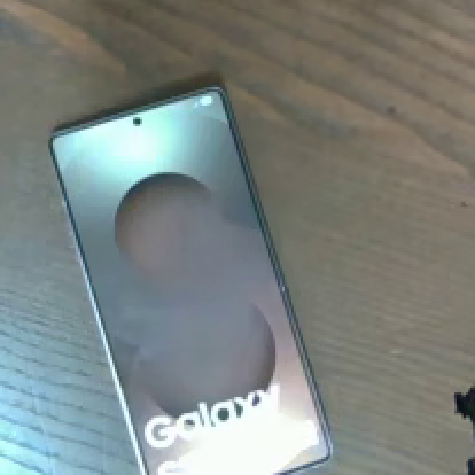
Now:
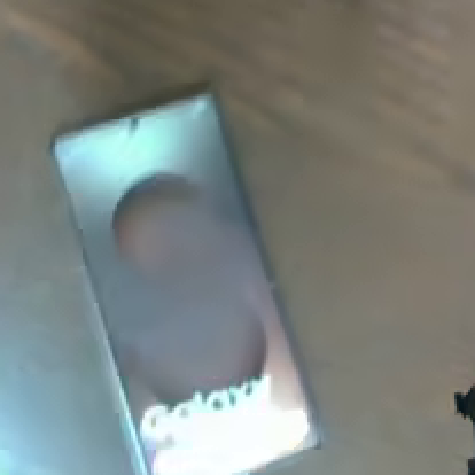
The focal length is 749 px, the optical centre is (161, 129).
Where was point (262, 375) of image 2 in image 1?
[270, 384]
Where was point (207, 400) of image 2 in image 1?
[212, 410]
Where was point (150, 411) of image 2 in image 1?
[153, 421]
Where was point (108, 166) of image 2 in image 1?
[111, 164]
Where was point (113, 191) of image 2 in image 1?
[116, 190]
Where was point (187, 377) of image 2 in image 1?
[191, 385]
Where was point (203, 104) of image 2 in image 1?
[210, 99]
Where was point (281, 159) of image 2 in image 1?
[291, 155]
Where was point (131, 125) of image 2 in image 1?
[135, 120]
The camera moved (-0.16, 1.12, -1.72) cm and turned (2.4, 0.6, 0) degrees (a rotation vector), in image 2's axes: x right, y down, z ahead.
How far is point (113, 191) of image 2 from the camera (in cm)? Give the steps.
Same point in image 1: (116, 190)
Lens distortion: small
Without the rotation = (116, 190) rotated by (-2.4, -0.6, 0) degrees = (108, 222)
Disparity in y = 222 - 191 = 31 px
Pixels from centre = 222 - 129 = 93 px
Depth = (focal length * move down - pixels from centre * move ahead) / disparity = (749 * 1.12 - 93 * (-1.72)) / 31 = (838.88 - (-159.96)) / 31 = 998.84 / 31 = 32.2 cm
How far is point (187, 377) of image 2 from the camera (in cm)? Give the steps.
Same point in image 1: (191, 385)
Lens distortion: small
Without the rotation = (191, 385) rotated by (-2.4, -0.6, 0) degrees = (184, 420)
Disparity in y = 420 - 377 = 43 px
Pixels from centre = 420 - 129 = 291 px
Depth = (focal length * move down - pixels from centre * move ahead) / disparity = (749 * 1.12 - 291 * (-1.72)) / 43 = (838.88 - (-500.52)) / 43 = 1339.4 / 43 = 31.1 cm
